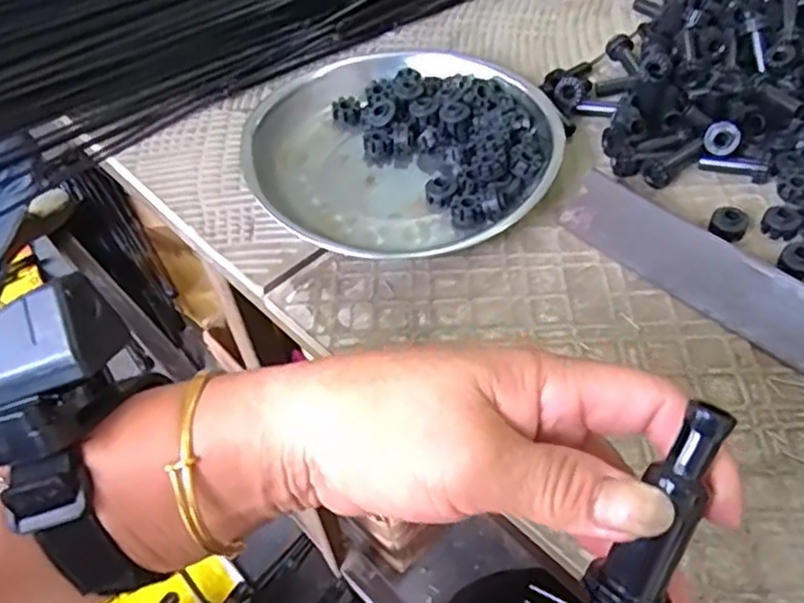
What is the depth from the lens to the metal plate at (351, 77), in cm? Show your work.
Opposite edges: (240, 150), (565, 150)
Real span across the view ≈ 19.9 cm
Span in the image = 565 - 240 = 325 px
Focal length ≈ 700 px
Depth = focal length × real span / span in the image = 700 × 19.9 / 325 = 42.9 cm
